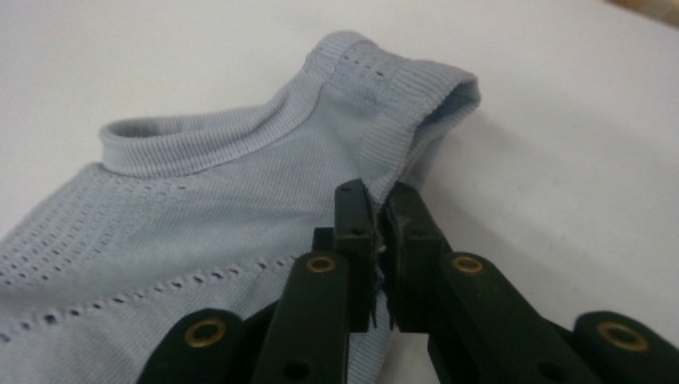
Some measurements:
<question>What's the distance from my viewpoint to the garment at (241, 184)?</question>
<answer>11.1 cm</answer>
<question>depth from camera for the point at (261, 242)</question>
<answer>10.5 cm</answer>
<question>is the point at (510, 151) more distant from the lens than the point at (220, 69)
Answer yes or no.</question>
<answer>no</answer>
